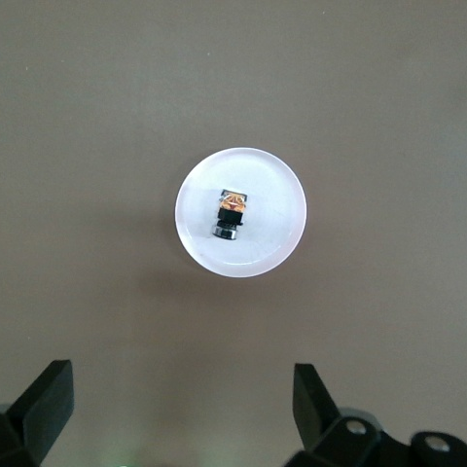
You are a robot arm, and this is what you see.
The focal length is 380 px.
1. Would you say the switch at (x=231, y=214) is left or right of the gripper?
right
2. What is the remaining forward travel for the fingers to reach the switch at (x=231, y=214)? No need to be exact.
36 cm
